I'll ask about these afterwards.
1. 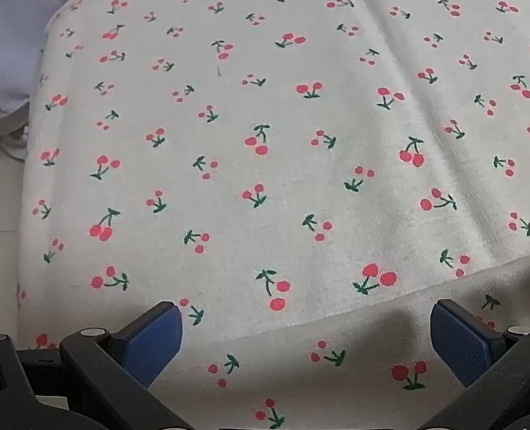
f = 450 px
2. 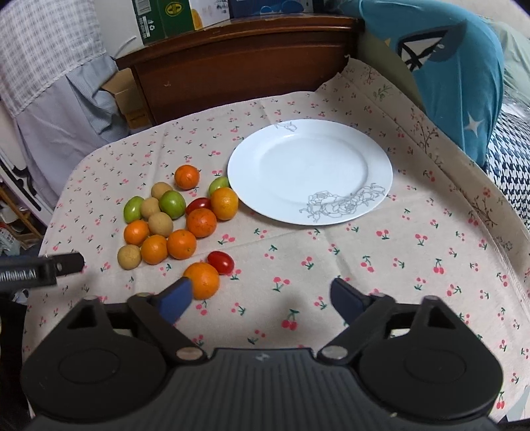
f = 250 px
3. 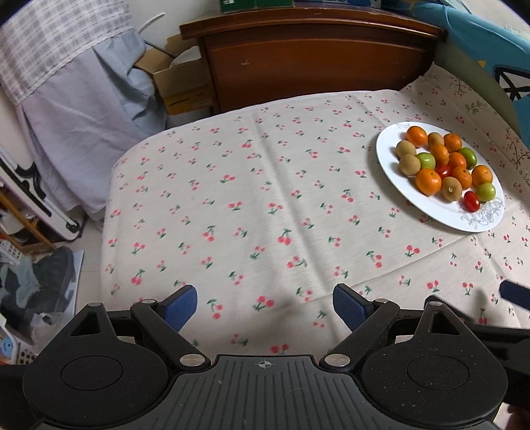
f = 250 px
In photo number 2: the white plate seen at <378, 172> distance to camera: 0.273 metres.
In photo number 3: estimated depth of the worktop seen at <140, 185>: 0.302 metres.
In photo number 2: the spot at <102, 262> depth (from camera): 0.253 metres.
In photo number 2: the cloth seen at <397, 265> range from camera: 0.207 metres.
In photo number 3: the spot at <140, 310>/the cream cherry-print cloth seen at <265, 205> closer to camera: The spot at <140, 310>.
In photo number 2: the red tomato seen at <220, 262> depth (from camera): 0.219 metres.
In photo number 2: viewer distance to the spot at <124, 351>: 0.051 metres.
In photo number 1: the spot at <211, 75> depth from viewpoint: 0.257 metres.
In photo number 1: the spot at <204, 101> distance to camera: 0.247 metres.
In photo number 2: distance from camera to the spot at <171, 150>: 0.377 metres.
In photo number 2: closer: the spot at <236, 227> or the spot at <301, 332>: The spot at <301, 332>.
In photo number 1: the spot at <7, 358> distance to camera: 0.083 metres.
